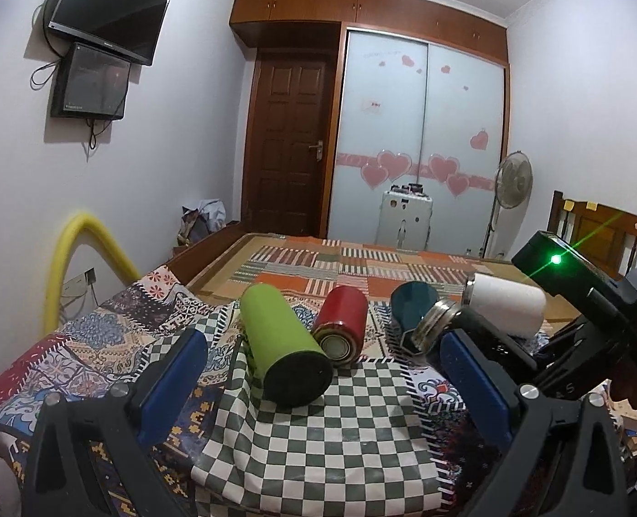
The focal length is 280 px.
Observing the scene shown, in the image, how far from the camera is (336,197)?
2271 mm

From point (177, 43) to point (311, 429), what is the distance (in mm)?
2009

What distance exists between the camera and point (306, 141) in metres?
2.688

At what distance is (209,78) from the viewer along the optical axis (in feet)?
5.853

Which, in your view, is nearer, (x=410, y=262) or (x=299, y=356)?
(x=299, y=356)

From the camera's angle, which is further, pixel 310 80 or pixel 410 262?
pixel 310 80

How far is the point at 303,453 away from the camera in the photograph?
0.599ft

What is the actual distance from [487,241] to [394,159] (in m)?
1.048

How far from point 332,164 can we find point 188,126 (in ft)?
3.803

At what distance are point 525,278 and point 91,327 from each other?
174.3 cm

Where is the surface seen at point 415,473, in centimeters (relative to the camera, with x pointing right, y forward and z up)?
(7.5, 16.1, -16.9)

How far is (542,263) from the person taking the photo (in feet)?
0.419

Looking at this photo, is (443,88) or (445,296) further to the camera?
(443,88)

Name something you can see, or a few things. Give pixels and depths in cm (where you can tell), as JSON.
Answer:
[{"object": "yellow foam tube", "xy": [57, 265]}, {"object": "dark teal cup", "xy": [411, 313], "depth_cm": 32.7}, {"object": "patchwork blanket", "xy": [324, 436], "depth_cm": 20.2}, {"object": "red cup", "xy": [342, 322], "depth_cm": 29.0}, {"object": "wooden headboard", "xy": [621, 240]}, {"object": "green cup", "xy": [283, 345], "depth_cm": 23.2}]

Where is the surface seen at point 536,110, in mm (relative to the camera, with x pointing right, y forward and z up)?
(1689, 1448, 1139)

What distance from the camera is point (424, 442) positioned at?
0.193 metres

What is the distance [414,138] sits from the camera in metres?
2.055

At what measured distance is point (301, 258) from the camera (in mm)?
1200
